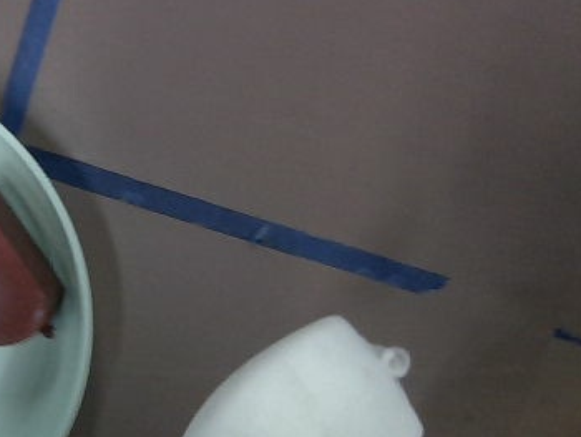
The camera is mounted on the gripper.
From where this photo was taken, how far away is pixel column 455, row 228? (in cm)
32.1
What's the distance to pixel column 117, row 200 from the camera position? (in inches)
11.8
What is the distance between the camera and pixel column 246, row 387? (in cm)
16.7
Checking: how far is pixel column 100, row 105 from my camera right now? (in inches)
11.7
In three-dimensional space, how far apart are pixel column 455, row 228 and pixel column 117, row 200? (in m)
0.137
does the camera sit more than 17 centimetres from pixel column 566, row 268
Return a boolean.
true
